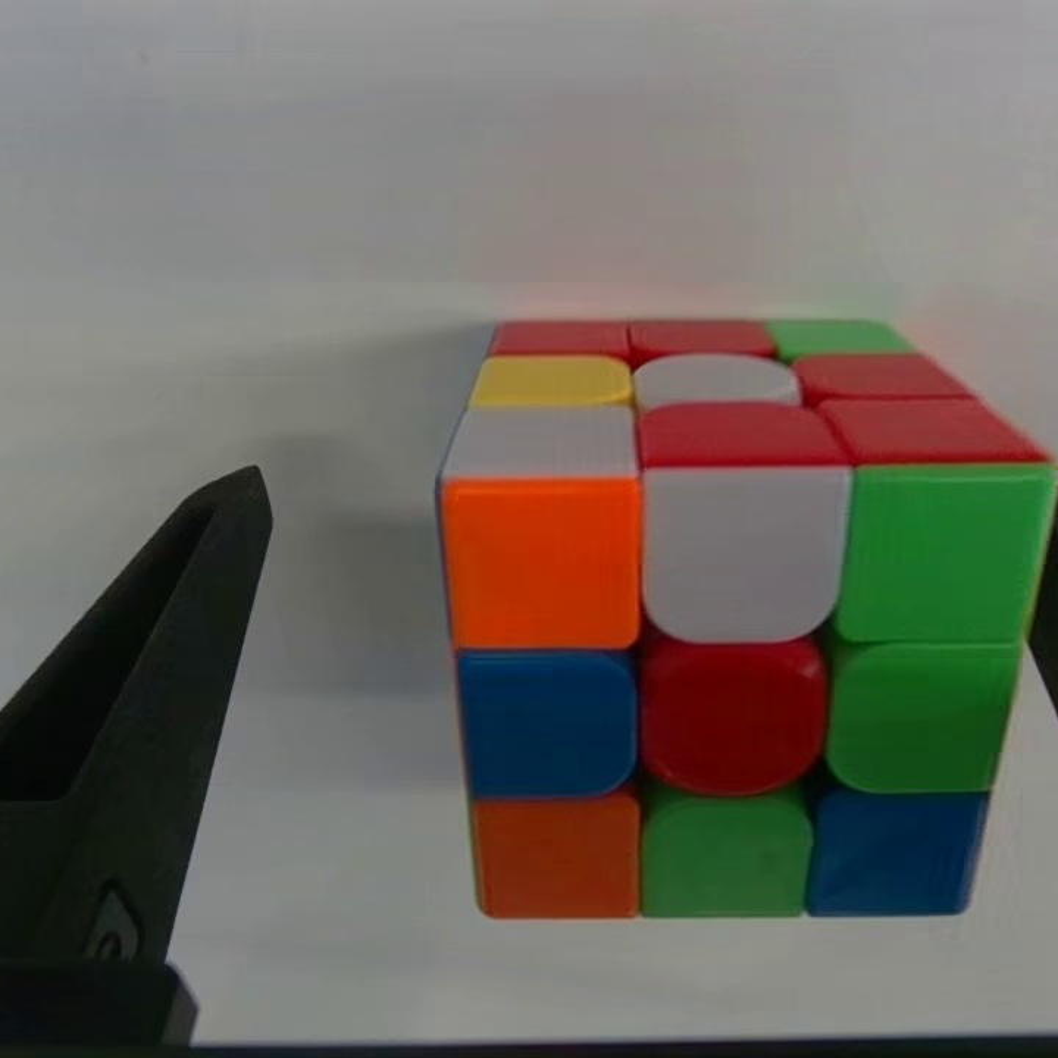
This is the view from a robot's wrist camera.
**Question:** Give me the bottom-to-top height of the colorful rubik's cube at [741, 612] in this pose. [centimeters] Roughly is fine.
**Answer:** 6

